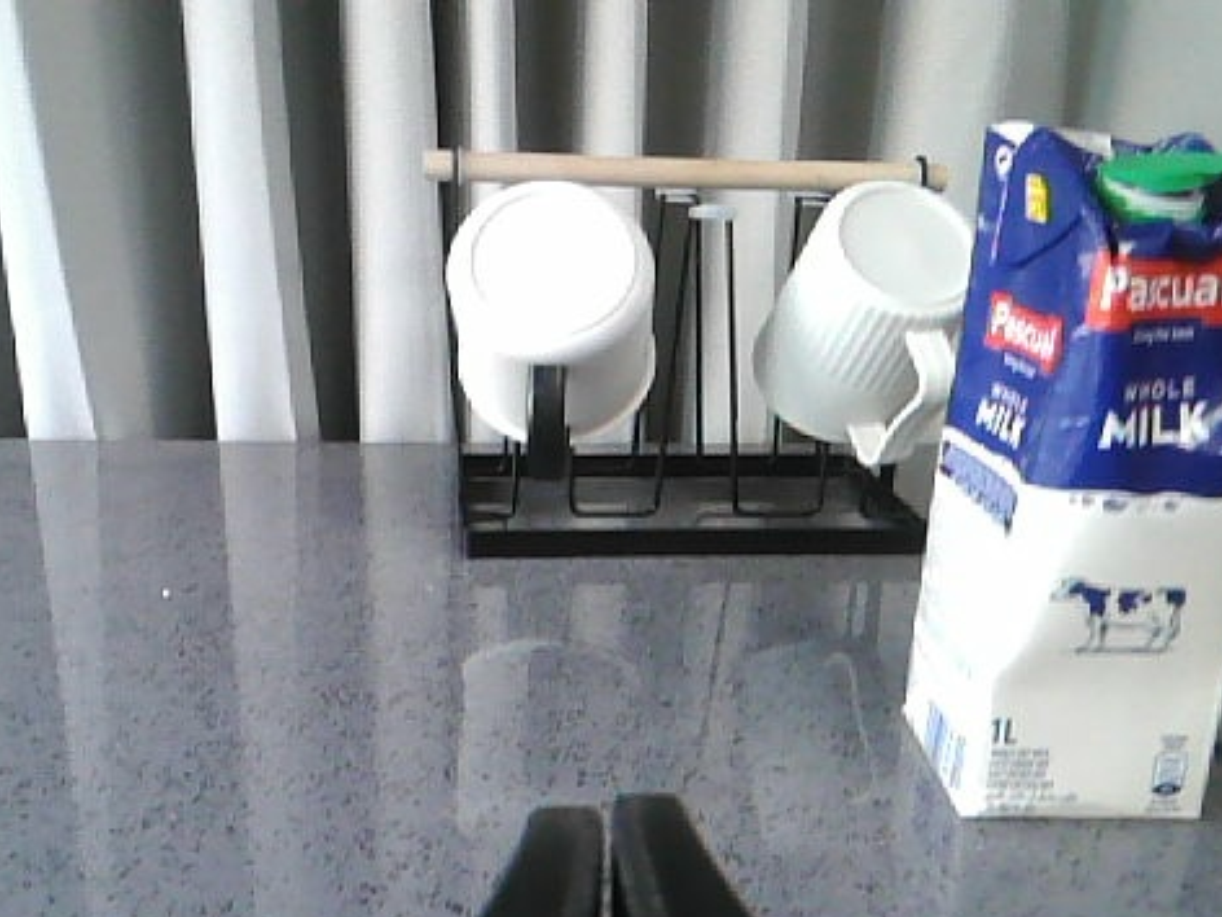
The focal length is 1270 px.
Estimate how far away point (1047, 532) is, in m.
0.341
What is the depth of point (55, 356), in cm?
72.2
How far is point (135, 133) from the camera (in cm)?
70.2
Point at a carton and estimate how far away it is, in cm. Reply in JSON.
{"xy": [1104, 446], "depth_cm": 32.7}
